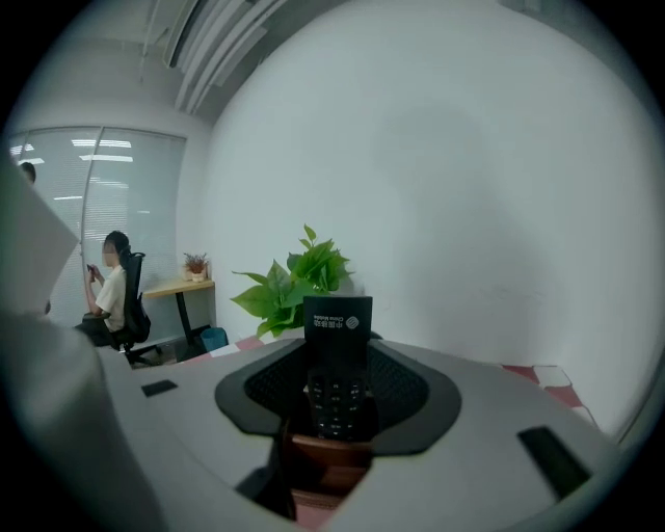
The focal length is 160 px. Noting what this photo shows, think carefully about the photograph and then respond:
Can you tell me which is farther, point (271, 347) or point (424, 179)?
point (424, 179)

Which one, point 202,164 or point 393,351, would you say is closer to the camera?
point 393,351

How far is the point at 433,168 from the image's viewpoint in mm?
273

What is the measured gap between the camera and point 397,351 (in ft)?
0.257

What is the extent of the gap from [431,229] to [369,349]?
0.303 meters

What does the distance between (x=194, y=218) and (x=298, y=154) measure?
5.409ft

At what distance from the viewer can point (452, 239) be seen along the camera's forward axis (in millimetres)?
276

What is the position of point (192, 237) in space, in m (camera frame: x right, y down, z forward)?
(-1.547, -0.311, 1.351)

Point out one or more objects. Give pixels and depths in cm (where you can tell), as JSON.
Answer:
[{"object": "brown holder", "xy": [327, 456]}, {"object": "remote control", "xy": [337, 312], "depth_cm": 9.6}]

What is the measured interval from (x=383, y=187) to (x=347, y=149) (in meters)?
0.165

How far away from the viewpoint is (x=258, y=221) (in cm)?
65.3

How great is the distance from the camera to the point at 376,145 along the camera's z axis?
1.092 feet

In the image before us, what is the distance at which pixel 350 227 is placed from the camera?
0.405 metres

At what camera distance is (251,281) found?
74.3 centimetres

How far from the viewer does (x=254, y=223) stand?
67.7cm

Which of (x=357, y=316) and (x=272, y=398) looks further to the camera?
(x=357, y=316)

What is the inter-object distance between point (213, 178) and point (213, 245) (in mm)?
598

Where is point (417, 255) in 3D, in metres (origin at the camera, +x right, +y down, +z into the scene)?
(0.179, -0.024, 0.322)
